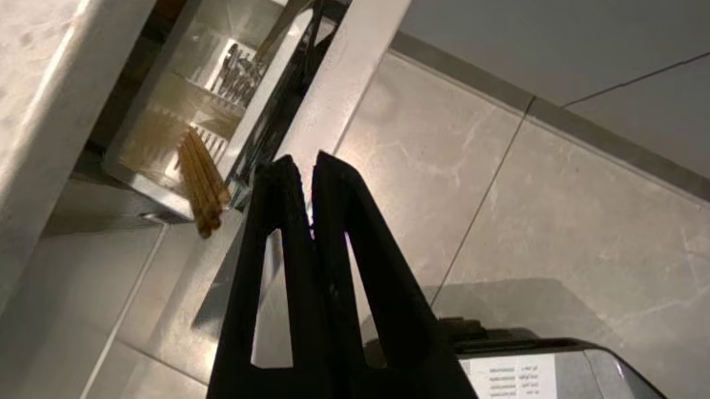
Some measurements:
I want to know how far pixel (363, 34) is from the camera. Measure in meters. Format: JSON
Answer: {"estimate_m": 0.224}
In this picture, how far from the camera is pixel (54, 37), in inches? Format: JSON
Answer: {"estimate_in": 5.8}
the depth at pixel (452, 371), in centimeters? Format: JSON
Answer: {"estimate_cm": 8.9}
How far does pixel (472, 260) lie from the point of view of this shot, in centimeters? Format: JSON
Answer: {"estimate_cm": 104.1}
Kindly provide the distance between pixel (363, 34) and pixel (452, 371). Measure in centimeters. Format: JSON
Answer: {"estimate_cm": 15.9}
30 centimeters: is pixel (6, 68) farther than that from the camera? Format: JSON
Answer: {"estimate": false}
